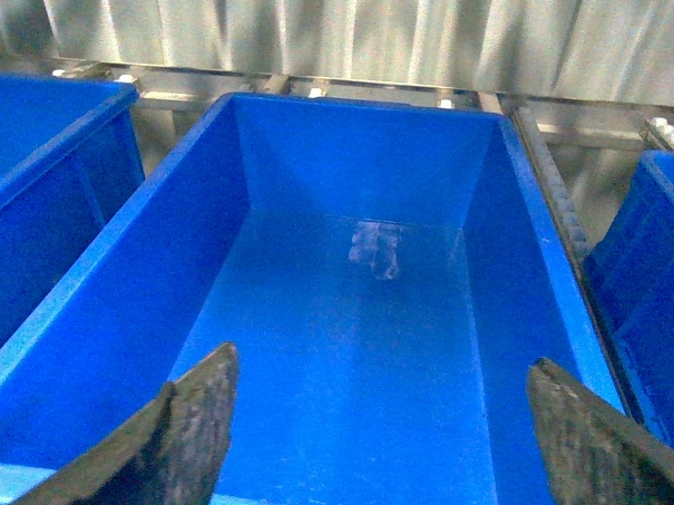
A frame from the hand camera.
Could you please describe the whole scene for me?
The view looks down into an empty blue bin, with parts of other blue bins on either side. Metal framing runs behind and beside the bins, with a pale, ridged surface at the back. Two blurry dark gripper fingers show at the lower left and lower right.
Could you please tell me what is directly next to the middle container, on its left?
Another blue bin.
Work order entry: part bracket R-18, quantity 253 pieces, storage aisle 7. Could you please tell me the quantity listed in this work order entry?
253 pieces
The spot at pixel (152, 182) is how far from the blue bin at (543, 269)? Answer in a sentence.
As the crow flies, the blue bin at (543, 269) to the spot at pixel (152, 182) is 34.3 cm.
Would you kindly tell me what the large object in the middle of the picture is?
An empty blue bin.
